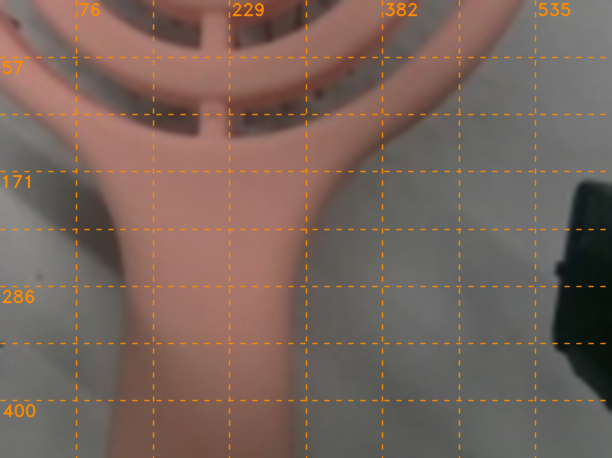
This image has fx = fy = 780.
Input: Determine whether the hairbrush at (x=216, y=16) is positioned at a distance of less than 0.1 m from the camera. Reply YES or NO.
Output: YES
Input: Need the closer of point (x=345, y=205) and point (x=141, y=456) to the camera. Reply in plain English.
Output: Point (x=141, y=456) is closest.
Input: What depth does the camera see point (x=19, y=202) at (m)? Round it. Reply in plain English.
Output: Its depth is about 0.11 m.
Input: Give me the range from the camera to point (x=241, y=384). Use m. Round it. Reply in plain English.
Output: Its depth is about 0.08 m.
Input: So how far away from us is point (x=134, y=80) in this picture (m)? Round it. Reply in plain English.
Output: The camera is 0.08 m from point (x=134, y=80).
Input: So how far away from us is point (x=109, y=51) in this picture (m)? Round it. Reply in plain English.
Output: 0.08 m from the camera.
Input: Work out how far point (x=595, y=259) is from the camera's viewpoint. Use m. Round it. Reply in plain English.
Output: I'd say 0.09 m.
